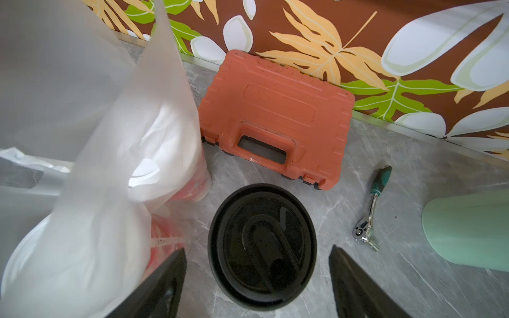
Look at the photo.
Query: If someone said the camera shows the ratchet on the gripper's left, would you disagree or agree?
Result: Disagree.
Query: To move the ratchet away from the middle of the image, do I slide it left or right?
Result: Right.
